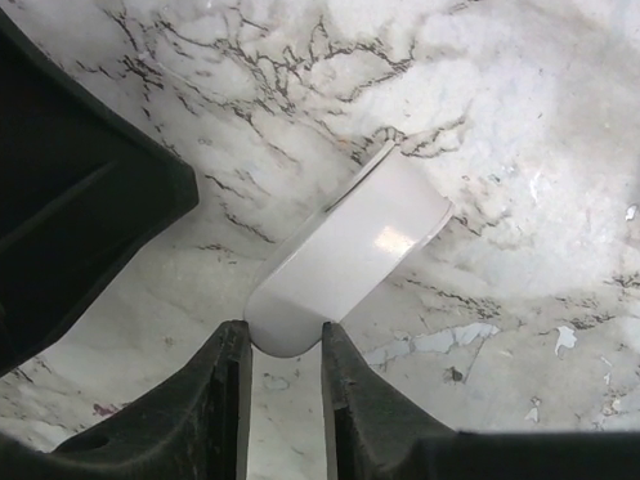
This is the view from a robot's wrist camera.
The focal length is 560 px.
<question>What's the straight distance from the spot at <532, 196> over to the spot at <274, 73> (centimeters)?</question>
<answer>8.7 cm</answer>
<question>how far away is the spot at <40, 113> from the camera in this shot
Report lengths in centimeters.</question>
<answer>11.1 cm</answer>
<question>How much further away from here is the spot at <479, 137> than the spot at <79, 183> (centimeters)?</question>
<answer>4.9 cm</answer>
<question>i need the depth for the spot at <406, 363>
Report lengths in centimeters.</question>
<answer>18.3 cm</answer>
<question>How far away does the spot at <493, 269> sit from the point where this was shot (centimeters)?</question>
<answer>17.7 cm</answer>
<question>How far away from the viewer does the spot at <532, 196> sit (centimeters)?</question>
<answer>17.4 cm</answer>
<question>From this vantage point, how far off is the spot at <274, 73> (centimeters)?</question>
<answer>17.2 cm</answer>
